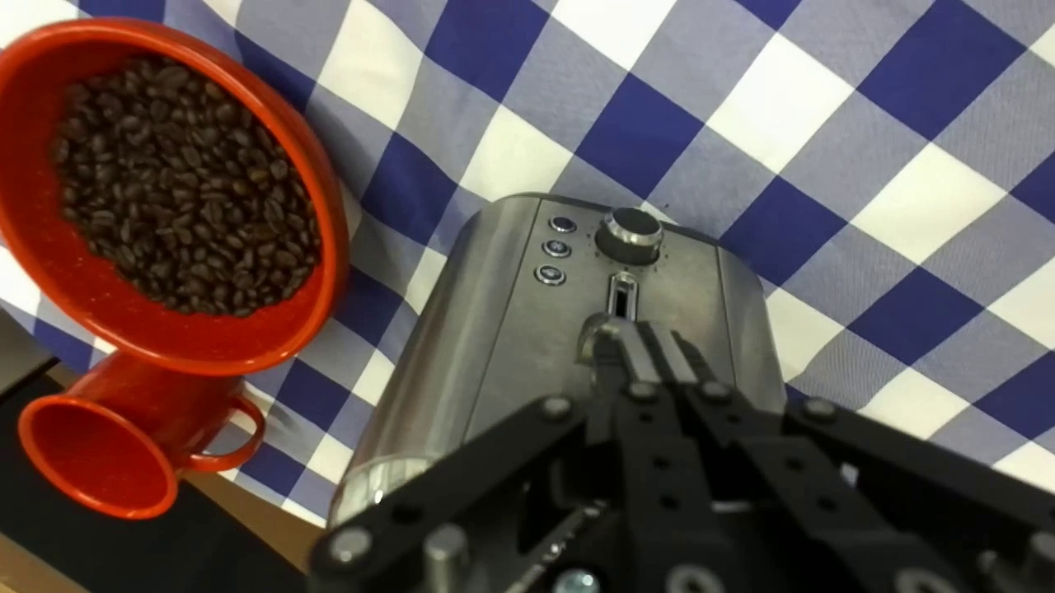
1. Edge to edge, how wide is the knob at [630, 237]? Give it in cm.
2.5 cm.
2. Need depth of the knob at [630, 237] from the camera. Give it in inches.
9.5 in.
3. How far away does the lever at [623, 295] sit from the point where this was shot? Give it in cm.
23.0 cm.
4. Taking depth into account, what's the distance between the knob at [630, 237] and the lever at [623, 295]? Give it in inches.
1.0 in.
